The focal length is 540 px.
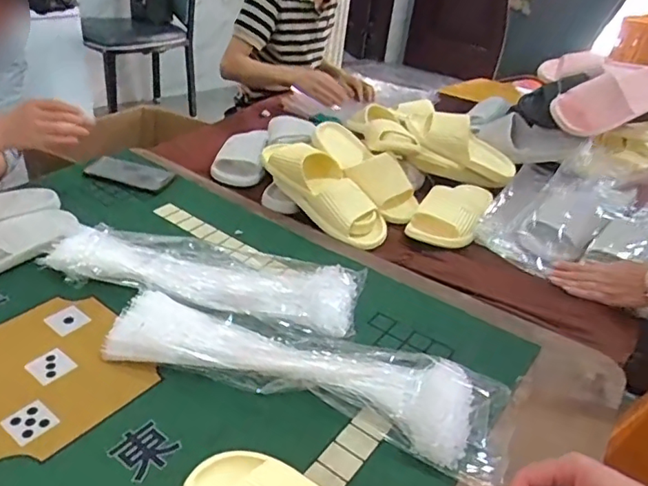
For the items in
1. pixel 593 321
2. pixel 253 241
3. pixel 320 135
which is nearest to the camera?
pixel 593 321

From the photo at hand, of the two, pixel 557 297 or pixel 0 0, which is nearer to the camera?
pixel 557 297

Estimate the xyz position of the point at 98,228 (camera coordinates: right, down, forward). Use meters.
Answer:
(-0.347, -0.022, 0.814)

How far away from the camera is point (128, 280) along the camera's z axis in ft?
2.457

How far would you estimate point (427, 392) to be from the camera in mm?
588

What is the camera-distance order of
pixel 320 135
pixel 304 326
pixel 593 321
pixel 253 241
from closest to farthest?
pixel 304 326 → pixel 593 321 → pixel 253 241 → pixel 320 135

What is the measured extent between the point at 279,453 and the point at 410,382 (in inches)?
6.40

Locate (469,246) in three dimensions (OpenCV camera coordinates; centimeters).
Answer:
(25.1, 0.7, 95.1)

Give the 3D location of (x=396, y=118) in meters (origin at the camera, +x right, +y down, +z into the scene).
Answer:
(0.156, -0.267, 1.177)

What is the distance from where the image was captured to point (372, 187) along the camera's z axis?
39.97 inches

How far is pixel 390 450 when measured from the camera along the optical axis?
0.570m

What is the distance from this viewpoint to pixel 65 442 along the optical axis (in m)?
0.546

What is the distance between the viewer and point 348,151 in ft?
3.588

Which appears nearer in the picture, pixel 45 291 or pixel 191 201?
pixel 45 291

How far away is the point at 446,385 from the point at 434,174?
674mm

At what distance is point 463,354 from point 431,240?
269 millimetres

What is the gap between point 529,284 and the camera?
0.871 m

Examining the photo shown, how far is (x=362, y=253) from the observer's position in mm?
890

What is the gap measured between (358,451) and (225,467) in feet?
0.477

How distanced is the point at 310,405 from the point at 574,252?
1.888ft

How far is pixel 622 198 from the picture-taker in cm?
106.6

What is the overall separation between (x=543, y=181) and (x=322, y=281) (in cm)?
69.6
